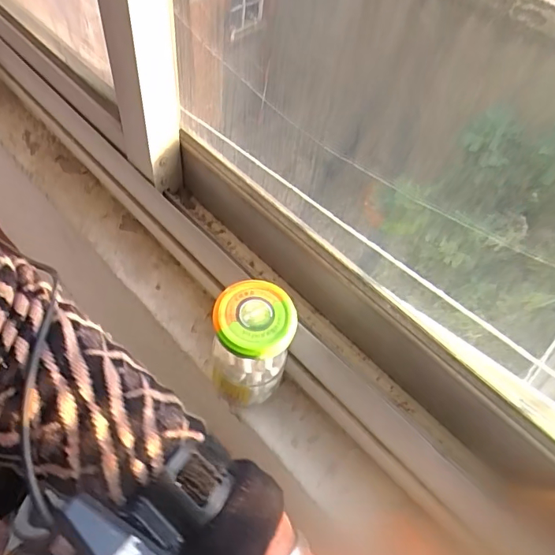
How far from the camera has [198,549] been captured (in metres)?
0.254

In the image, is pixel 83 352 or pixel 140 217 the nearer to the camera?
pixel 83 352

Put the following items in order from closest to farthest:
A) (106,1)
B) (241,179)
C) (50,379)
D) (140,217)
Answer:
(50,379) → (106,1) → (241,179) → (140,217)

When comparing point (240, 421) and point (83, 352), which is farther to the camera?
point (240, 421)

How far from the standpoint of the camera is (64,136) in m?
0.564

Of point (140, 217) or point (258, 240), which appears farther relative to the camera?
point (140, 217)

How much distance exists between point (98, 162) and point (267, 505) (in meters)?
0.414

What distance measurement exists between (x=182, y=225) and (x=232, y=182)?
0.069 metres

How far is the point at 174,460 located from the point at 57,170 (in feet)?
1.420

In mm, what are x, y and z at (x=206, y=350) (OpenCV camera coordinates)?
(-69, 69, 464)

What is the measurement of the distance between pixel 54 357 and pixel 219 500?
116 millimetres

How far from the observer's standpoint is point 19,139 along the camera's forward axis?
1.907ft

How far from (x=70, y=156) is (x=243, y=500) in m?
0.474

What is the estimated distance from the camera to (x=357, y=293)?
381mm

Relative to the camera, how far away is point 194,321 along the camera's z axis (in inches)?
18.84

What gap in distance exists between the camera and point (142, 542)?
0.237 m

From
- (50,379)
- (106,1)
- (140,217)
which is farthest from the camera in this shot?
(140,217)

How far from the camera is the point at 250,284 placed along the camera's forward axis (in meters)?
0.356

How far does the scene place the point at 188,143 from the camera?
0.436 metres

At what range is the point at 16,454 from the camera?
26.2cm

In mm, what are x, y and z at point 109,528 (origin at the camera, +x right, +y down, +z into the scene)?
(-80, 118, 235)

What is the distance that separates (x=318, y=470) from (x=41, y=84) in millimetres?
508

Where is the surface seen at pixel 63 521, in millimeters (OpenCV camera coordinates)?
(-100, 113, 230)
